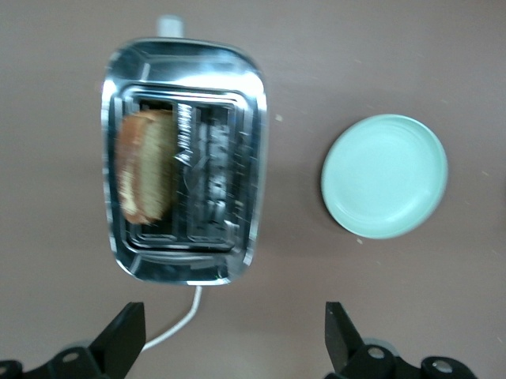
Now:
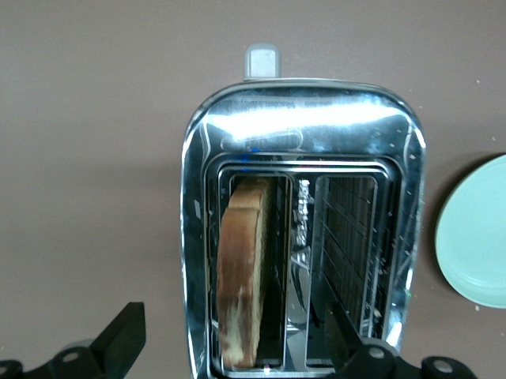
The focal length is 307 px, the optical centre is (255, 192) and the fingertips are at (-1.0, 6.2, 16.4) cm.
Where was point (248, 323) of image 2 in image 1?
[137, 183]
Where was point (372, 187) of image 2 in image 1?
[231, 114]
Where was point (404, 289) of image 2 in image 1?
[256, 185]
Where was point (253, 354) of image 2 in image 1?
[144, 210]
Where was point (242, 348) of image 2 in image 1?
[134, 201]
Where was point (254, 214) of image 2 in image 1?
[145, 120]
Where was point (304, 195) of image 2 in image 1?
[183, 114]
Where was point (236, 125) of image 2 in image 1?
[139, 64]
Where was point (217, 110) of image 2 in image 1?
[127, 53]
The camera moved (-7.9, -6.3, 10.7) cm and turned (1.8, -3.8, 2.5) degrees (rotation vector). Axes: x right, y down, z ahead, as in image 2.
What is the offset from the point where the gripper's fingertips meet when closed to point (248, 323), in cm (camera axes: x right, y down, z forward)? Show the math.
In image 1: (137, 183)
Lens distortion: small
With the camera's turn undone = (137, 183) rotated by (-1.8, 3.8, -2.5) degrees = (160, 197)
Disparity in y = 197 - 323 = -126 px
Pixels from centre = 197 - 192 = 5 px
Depth = (focal length · move down - pixels from centre · move ahead) / disparity = (307 · (-6.3) - 5 · 10.7) / (-126) = (-1934.1 - 53.5) / (-126) = -1987.6 / (-126) = 15.8 cm
Right of the camera = (x - centre x) · depth / focal length = (248 - 255) · 15.8 / 307 = -0.4 cm
Down from the camera = (y - centre y) · depth / focal length = (323 - 192) · 15.8 / 307 = 6.7 cm
Offset = (right, down, depth) - fingertips = (-0.4, 6.7, 15.8) - (-1.0, 6.2, 16.4) = (0.6, 0.5, -0.6) cm
If I closed now, would that point be between the fingertips? yes
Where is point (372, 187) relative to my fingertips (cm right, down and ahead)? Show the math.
In image 1: (231, 114)
Lens distortion: small
With the camera's turn undone = (231, 114) rotated by (-1.8, 3.8, -2.5) degrees = (248, 125)
Disparity in x = 248 - 372 = -124 px
Pixels from centre = 248 - 255 = -7 px
Depth = (focal length · move right - pixels from centre · move ahead) / disparity = (307 · (-7.9) - (-7) · 10.7) / (-124) = (-2425.3 - (-74.9)) / (-124) = -2350.4 / (-124) = 19.0 cm
Right of the camera = (x - centre x) · depth / focal length = (372 - 255) · 19.0 / 307 = 7.2 cm
Down from the camera = (y - centre y) · depth / focal length = (187 - 192) · 19.0 / 307 = -0.3 cm
Offset = (right, down, depth) - fingertips = (7.2, -0.3, 19.0) - (-1.0, 6.2, 16.4) = (8.2, -6.5, 2.6) cm
If I closed now, would that point be between the fingertips? no
